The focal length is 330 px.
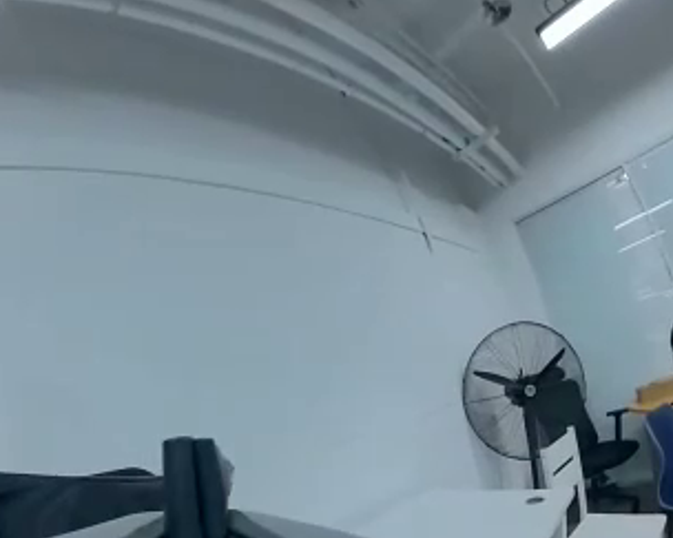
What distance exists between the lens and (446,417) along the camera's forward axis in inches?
73.85

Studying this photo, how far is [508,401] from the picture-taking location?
236.9cm

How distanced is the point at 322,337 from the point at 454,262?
5.644ft

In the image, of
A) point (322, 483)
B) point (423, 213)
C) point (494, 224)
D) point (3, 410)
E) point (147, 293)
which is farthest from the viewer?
point (494, 224)

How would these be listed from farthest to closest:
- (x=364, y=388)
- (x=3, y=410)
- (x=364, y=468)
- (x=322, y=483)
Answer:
(x=364, y=388), (x=364, y=468), (x=322, y=483), (x=3, y=410)

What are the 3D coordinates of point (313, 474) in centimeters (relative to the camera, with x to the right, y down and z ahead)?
(-4.1, 74.5, 110.3)

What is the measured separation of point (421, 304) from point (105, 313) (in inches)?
70.40

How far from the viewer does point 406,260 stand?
7.361ft

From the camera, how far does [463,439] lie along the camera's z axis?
6.322 ft

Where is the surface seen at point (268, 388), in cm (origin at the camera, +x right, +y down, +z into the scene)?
(-22.5, 42.4, 113.8)

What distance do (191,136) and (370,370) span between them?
1400 mm

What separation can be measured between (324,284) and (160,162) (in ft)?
2.936

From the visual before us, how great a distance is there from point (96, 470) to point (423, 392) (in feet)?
5.350

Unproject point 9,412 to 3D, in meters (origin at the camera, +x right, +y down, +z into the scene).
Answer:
(-0.815, 0.339, 0.519)

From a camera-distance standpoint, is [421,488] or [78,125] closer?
[78,125]

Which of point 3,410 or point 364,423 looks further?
point 364,423

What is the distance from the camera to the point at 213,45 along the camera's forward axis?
83.47 inches

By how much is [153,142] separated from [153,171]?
0.712ft

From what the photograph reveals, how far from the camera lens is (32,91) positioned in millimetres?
1041

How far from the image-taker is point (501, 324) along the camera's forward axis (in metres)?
3.067

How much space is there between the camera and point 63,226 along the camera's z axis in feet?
2.835

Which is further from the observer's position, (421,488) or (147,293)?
(421,488)

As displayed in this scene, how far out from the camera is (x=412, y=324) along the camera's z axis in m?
1.987
